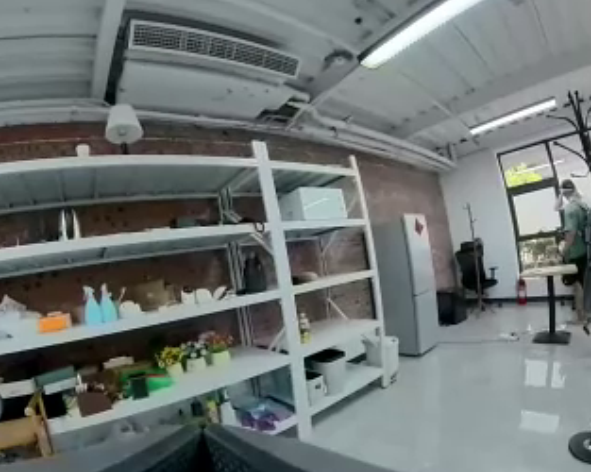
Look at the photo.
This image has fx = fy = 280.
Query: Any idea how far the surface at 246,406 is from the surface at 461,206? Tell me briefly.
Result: ~5.16 m
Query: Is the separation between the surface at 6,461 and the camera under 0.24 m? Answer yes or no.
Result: No
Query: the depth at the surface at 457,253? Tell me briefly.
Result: The depth is 5.01 m.
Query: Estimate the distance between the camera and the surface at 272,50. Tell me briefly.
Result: Looks like 1.94 m.
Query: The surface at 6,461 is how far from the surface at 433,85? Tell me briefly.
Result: Best guess: 4.75 m.
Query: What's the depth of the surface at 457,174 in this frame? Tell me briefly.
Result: About 5.26 m from the camera.
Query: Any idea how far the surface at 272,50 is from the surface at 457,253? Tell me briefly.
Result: Around 4.52 m.
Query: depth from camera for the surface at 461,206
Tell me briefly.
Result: Roughly 5.22 m.
